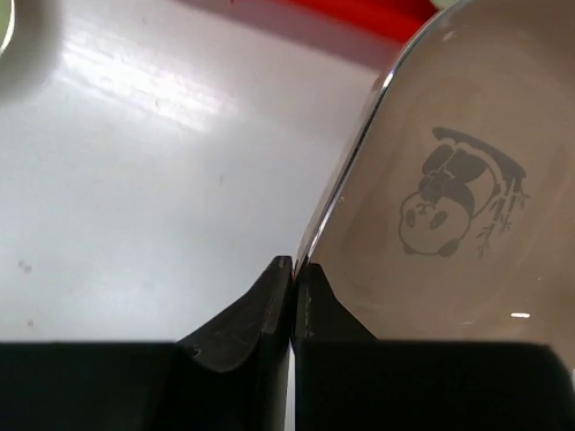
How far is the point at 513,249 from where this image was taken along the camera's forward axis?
0.600ft

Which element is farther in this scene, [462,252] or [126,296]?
[126,296]

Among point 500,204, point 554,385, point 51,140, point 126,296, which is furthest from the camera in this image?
point 126,296

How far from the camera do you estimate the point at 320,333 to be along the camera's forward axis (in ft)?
0.278

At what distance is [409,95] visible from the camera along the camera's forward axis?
14.4cm

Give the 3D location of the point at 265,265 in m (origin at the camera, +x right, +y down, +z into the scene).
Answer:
(-0.015, 0.037, 0.331)

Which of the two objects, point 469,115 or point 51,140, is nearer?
point 469,115

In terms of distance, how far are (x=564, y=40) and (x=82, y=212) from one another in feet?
0.939

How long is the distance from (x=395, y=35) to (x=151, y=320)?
247mm

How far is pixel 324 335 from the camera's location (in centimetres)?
8.3

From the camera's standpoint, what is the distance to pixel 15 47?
0.942ft

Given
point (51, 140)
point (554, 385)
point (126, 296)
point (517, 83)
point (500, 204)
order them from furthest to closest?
point (126, 296) → point (51, 140) → point (500, 204) → point (517, 83) → point (554, 385)

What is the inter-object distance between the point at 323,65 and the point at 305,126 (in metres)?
0.043

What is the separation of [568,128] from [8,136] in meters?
0.311

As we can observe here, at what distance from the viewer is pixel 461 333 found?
18.6 centimetres

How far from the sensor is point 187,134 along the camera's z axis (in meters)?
0.309

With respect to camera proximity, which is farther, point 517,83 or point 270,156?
point 270,156

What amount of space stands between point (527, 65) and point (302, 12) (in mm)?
192

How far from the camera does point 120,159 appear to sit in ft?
1.003

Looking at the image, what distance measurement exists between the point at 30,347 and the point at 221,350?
0.142ft

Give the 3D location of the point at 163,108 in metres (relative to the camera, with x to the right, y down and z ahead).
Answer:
(-0.082, -0.070, 0.304)

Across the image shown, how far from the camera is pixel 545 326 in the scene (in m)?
0.182

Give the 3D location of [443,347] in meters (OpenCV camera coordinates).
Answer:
(0.012, 0.010, 0.034)
